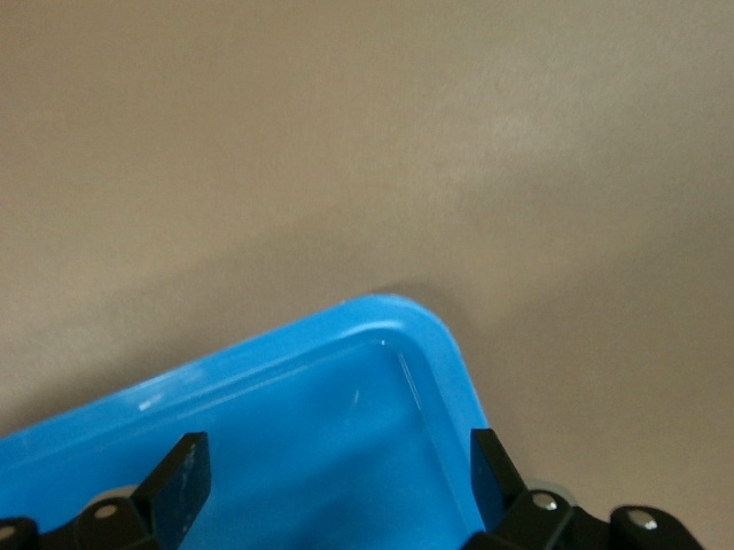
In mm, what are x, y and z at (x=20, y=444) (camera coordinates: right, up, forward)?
(-146, -70, 183)

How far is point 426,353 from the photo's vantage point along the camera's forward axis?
7.60 inches

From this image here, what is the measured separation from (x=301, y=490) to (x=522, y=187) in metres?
0.190

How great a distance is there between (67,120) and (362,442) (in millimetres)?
217

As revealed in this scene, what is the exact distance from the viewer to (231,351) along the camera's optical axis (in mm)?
186

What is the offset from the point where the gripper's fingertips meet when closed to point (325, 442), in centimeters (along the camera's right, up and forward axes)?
(-1.1, -2.3, 5.7)

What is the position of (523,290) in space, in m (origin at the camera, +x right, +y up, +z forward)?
(0.079, -0.007, 0.226)

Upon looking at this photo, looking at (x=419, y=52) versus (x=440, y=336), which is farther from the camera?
(x=419, y=52)

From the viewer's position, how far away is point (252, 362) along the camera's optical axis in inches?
7.35

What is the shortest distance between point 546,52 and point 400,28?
2.97 inches

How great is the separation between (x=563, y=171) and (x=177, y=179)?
0.195m

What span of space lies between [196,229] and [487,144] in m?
0.152

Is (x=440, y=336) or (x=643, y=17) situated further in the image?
(x=643, y=17)

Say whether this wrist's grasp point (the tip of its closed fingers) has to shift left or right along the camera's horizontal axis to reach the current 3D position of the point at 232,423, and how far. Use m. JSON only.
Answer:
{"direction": "left", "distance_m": 0.057}

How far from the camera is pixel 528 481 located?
0.748 ft

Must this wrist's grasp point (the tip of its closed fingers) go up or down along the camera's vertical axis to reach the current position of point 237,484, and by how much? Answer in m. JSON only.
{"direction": "down", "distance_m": 0.044}

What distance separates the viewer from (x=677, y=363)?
23.1cm

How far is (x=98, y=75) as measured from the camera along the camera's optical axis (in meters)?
0.217

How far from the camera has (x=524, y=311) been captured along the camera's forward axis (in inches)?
8.92

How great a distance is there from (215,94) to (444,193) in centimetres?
12.4

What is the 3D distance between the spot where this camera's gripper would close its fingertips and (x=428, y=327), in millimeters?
60

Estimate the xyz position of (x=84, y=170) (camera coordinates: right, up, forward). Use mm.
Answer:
(-141, 53, 217)

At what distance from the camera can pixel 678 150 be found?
0.229 metres

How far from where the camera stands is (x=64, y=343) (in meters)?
0.218

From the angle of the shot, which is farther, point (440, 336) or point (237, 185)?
point (237, 185)
